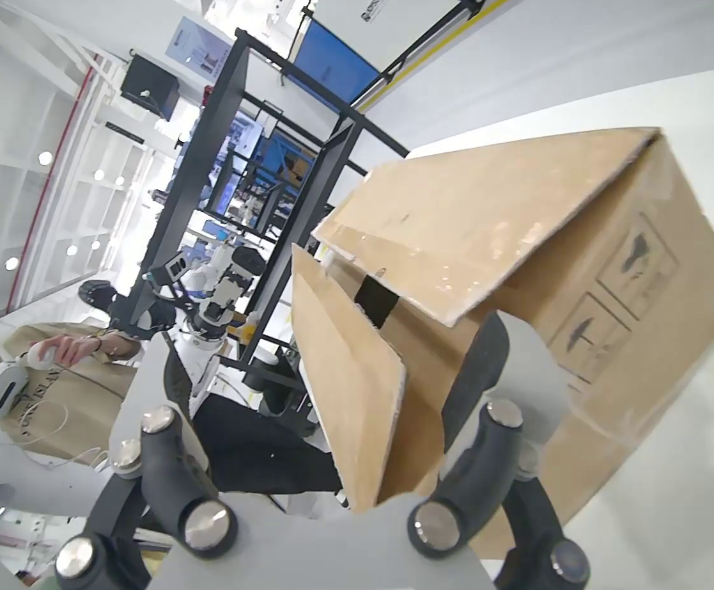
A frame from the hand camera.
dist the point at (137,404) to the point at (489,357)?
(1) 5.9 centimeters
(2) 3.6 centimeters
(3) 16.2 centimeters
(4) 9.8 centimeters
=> 4
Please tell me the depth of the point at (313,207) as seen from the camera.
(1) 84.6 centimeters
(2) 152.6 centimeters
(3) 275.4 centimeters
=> 1
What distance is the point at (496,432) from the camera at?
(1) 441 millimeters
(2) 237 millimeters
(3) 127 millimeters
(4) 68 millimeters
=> 4
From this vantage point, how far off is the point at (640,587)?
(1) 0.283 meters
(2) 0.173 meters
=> 2
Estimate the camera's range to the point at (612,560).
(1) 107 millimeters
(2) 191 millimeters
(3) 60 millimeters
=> 2
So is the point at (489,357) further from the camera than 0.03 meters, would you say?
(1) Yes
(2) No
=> 1
